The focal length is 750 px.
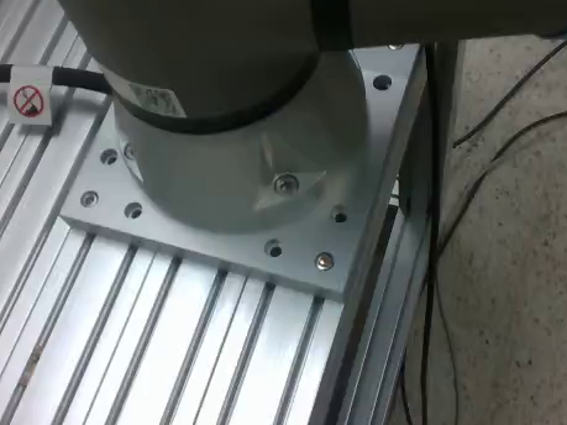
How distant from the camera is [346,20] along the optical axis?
283mm

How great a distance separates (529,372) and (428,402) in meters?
0.16

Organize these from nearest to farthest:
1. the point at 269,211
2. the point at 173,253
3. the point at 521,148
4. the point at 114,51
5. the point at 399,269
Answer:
the point at 114,51 → the point at 269,211 → the point at 173,253 → the point at 399,269 → the point at 521,148

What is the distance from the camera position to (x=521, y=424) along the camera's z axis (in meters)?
1.16

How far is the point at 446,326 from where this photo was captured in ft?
4.08

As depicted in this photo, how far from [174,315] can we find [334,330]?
0.09 metres

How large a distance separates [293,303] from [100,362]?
0.382 feet

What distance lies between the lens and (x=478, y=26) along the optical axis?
284 millimetres

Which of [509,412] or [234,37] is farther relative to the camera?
[509,412]

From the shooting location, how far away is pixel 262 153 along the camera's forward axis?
387 mm

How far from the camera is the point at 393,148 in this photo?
460 mm

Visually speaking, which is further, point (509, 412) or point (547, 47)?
point (547, 47)

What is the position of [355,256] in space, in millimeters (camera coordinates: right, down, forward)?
(40, 25, 423)

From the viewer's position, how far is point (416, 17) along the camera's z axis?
11.04 inches

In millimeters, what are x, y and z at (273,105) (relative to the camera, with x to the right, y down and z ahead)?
(-5, -51, 361)

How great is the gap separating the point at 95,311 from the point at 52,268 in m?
0.04

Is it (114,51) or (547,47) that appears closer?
(114,51)

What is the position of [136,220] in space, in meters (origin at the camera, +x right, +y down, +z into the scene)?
(-0.088, 0.005, 0.449)

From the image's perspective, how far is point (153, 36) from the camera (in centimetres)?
29.2

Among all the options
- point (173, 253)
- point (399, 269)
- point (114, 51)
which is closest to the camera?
point (114, 51)

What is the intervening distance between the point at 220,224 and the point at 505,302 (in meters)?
0.92

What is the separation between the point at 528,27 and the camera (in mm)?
285

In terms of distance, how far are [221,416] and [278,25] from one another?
22.7 cm
